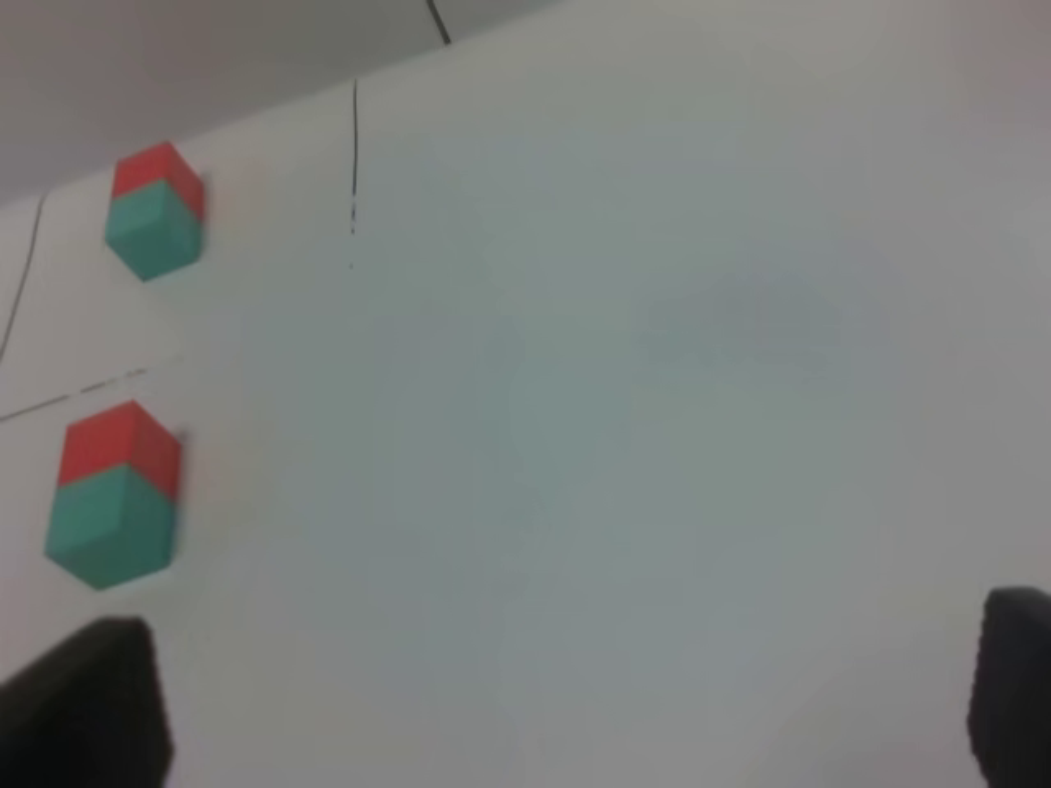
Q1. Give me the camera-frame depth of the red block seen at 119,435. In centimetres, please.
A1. About 48.4 centimetres.

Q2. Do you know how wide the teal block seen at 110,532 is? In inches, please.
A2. About 2.5 inches.

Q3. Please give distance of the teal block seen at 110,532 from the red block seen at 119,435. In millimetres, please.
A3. About 56 millimetres.

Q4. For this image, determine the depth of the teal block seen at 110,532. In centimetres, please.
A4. About 44.9 centimetres.

